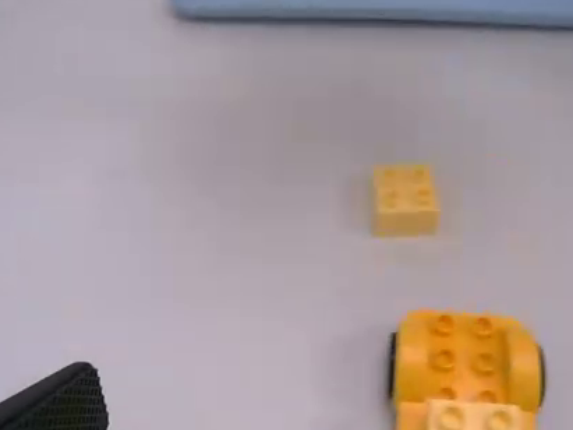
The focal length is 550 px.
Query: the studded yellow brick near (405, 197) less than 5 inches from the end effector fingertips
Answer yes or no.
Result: No.
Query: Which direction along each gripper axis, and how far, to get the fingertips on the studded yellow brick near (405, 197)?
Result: 0.8 inches right; 2.2 inches down; 7.3 inches forward.
